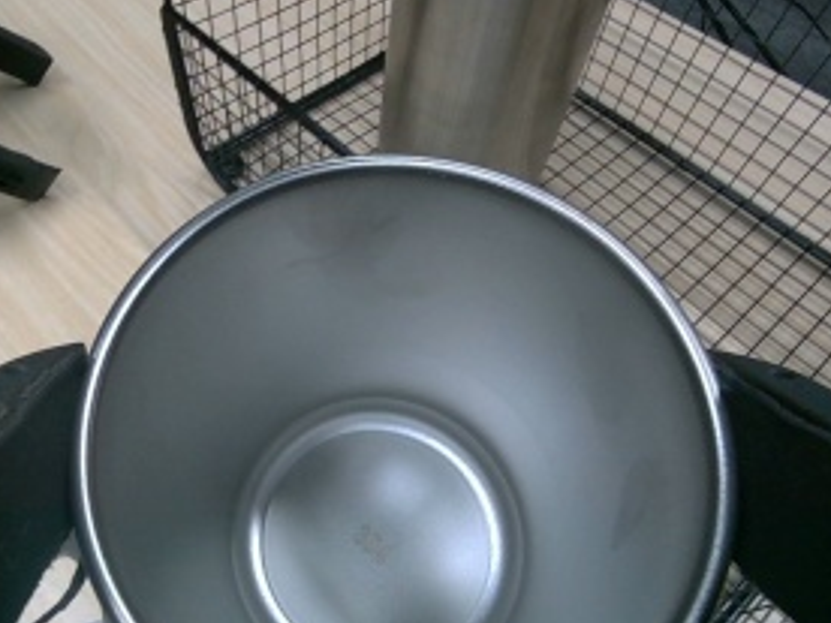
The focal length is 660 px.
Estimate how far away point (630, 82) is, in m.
0.40
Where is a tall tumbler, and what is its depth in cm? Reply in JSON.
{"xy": [495, 28], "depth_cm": 24.2}
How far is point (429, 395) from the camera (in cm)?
11.4
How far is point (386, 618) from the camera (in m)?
0.10
